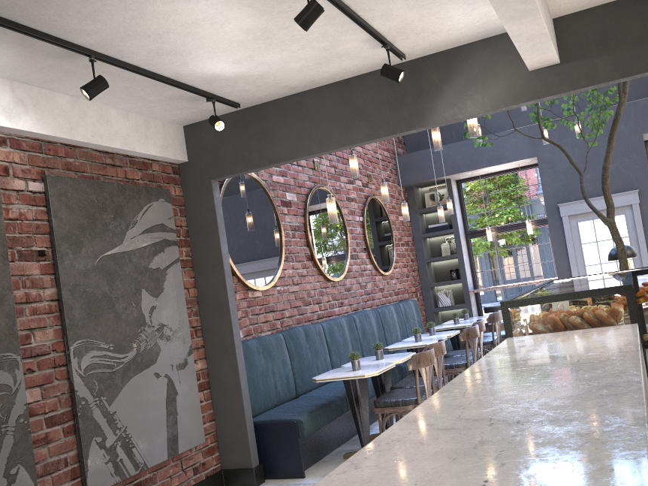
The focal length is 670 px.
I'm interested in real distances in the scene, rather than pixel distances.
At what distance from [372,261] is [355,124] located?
178 inches

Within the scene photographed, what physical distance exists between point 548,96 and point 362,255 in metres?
4.91

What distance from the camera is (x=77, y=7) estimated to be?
3296 mm

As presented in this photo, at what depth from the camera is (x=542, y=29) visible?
3.67 metres

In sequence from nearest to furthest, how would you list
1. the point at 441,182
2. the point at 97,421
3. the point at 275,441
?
the point at 97,421
the point at 275,441
the point at 441,182

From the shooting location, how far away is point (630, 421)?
3.71 feet

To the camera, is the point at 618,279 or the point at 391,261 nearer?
the point at 618,279

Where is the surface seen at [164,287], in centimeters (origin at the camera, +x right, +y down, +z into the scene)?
(-122, 34, 512)

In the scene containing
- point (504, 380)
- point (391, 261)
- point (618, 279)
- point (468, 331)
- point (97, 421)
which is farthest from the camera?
point (391, 261)

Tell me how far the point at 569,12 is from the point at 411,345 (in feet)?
12.6

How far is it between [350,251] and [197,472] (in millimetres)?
4116

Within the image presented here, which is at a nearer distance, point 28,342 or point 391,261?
point 28,342

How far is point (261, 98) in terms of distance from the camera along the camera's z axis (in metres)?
5.16

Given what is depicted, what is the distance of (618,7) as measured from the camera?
4.20 meters

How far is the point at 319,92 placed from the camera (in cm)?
508

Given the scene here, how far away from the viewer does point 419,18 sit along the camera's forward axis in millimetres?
4039

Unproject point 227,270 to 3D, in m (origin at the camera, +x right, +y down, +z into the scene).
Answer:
(-0.79, 0.22, 5.49)

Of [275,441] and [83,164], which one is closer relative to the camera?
[83,164]

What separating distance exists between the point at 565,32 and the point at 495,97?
0.59 m

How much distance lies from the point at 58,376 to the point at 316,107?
2.62 m

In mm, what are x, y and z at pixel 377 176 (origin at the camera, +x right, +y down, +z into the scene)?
(814, -1019, 10151)

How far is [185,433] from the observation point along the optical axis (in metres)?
5.04

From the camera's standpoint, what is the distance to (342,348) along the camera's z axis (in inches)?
295
